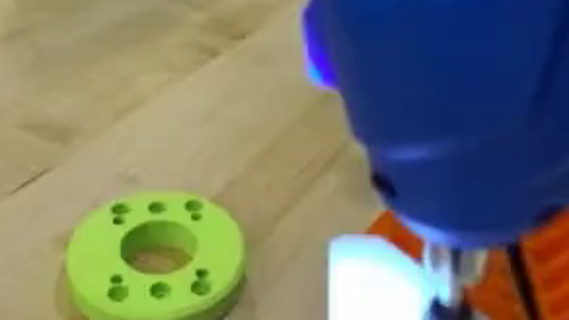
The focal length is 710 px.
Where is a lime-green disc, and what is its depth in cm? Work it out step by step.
Location: (152, 307)
Opposite edges: (65, 266), (244, 266)
Apparent size = 244 - 65 = 179 px
Physical size: about 8.4 cm
Distance from the camera = focal length * physical size / apparent size = 710 * 8.4 / 179 = 33.3 cm
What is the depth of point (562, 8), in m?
0.072
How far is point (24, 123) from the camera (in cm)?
43.9
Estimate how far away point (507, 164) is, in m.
0.083
